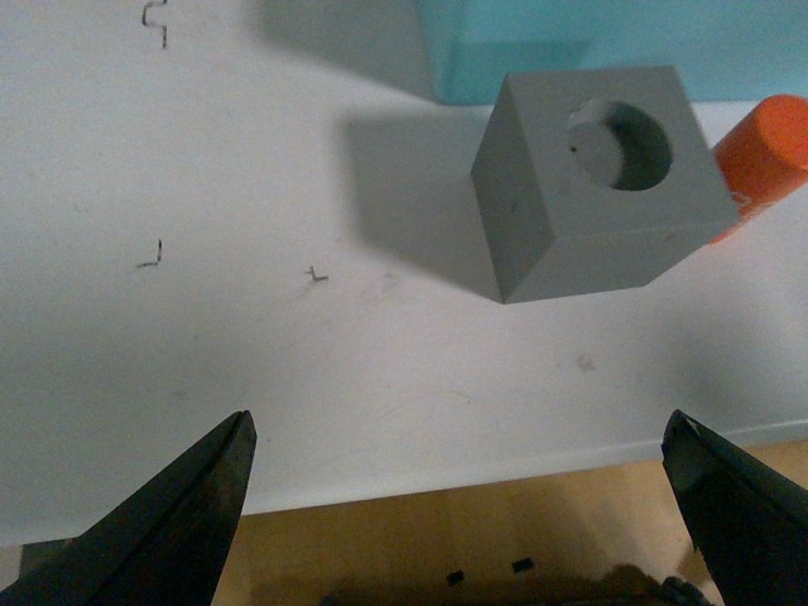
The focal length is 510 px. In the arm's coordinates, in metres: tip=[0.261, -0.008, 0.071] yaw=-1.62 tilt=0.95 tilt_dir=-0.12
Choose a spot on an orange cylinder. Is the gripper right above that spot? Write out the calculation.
Orange cylinder: pixel (761, 157)
Where the gripper would land: (384, 486)
Offset right in the picture ~ 0.169 m
Offset up in the picture ~ 0.143 m
Picture right, in the arm's axes = (cos(yaw), sin(yaw)) = (cos(-1.62), sin(-1.62)) = (-0.049, -0.999)
Picture up, in the arm's axes = (-sin(yaw), cos(yaw)) = (0.999, -0.049)
Move = offset right * picture right + offset up * picture up = 0.169 * (-0.049, -0.999) + 0.143 * (0.999, -0.049) = (0.135, -0.176) m
Goal = tip + move = (0.261, -0.008) + (0.135, -0.176) = (0.396, -0.184) m
Distance to move = sqrt(0.135**2 + (-0.176)**2) = 0.222 m
Lined up (within 0.02 m)? 0.222 >= 0.02, so no
